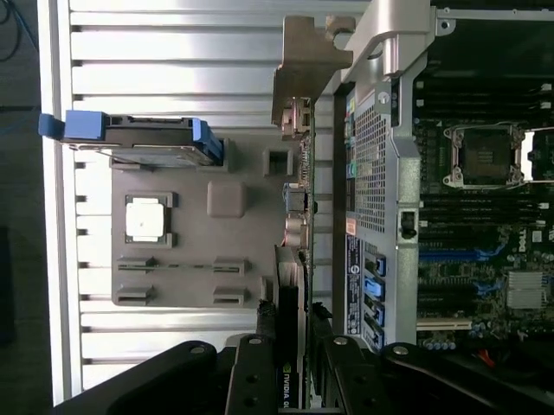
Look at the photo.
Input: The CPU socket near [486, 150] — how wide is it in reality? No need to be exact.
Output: ~3 inches
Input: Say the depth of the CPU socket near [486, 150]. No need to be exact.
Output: ~16 inches
